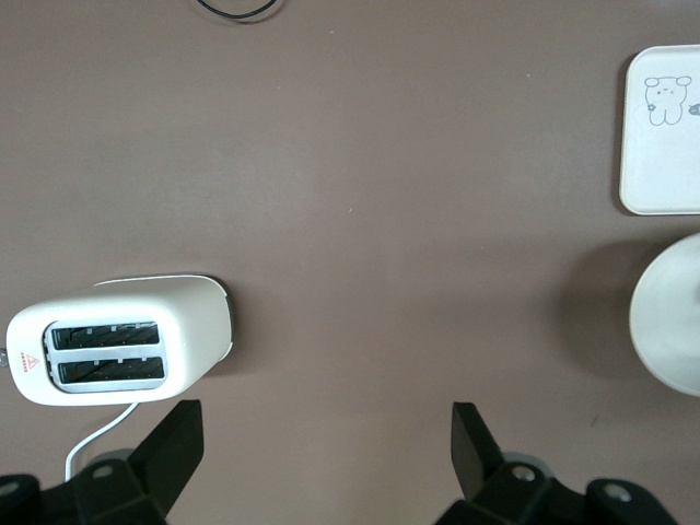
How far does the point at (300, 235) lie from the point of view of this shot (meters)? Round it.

0.61

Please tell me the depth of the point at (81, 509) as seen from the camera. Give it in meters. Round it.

0.09

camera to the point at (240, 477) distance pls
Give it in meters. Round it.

0.66

